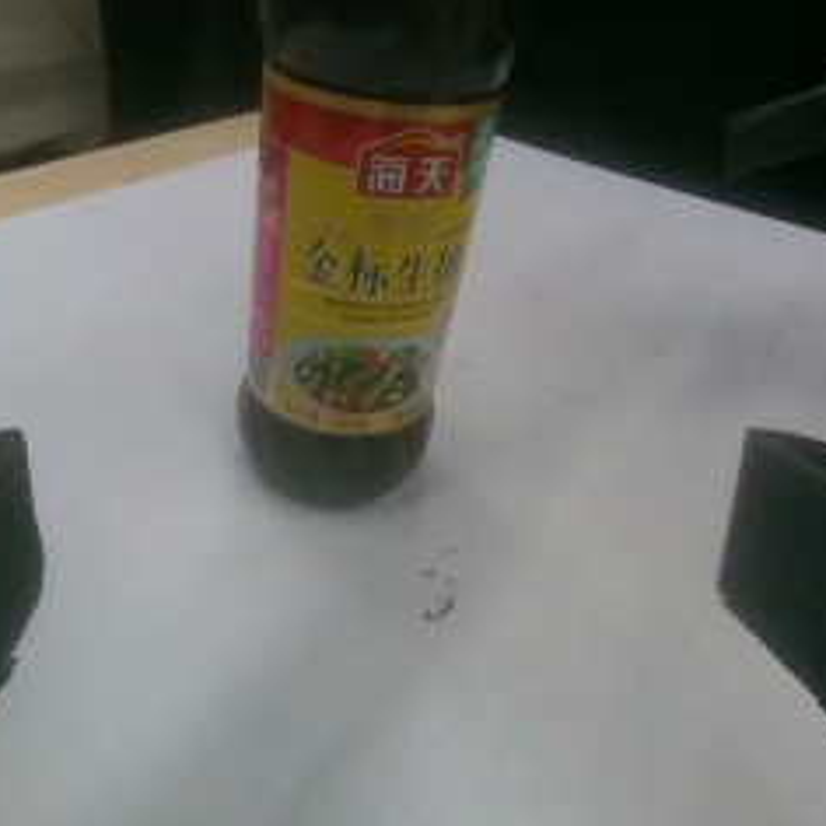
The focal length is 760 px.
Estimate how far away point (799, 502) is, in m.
0.076
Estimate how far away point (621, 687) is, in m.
0.209
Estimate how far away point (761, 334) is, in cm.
38.0
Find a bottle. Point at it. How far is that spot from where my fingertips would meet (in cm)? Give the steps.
Where the fingertips would meet: pixel (369, 464), depth ≈ 11.4 cm
Bottle: pixel (383, 61), depth ≈ 16.4 cm
Forward = object depth - fingertip depth = 16.4 - 11.4 = 5.0 cm
Right of the fingertips ≈ 0.7 cm
Down from the fingertips ≈ -8.4 cm
Total distance = sqrt(forward^2 + right^2 + down^2) = sqrt(5.0^2 + 0.7^2 + (-8.4)^2) = 9.8 cm
